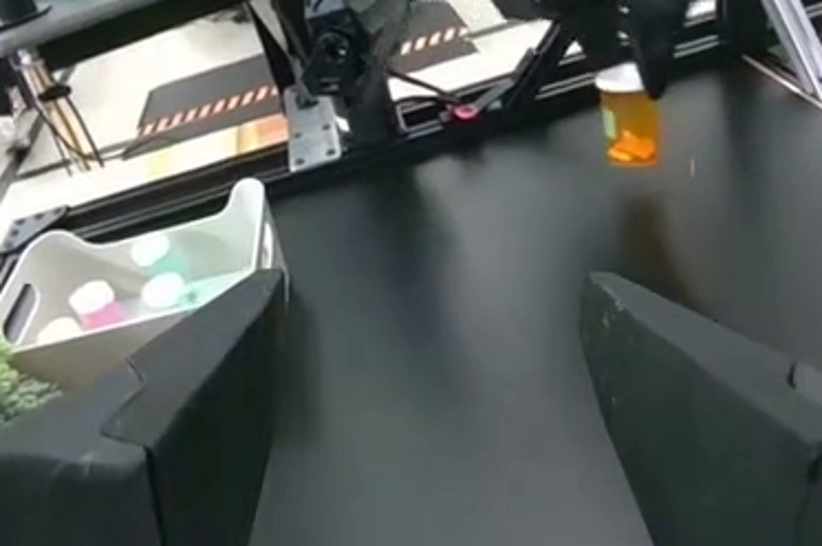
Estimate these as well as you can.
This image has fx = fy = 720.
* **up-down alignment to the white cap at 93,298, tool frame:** down by 8 inches
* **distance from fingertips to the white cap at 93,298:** 18 inches
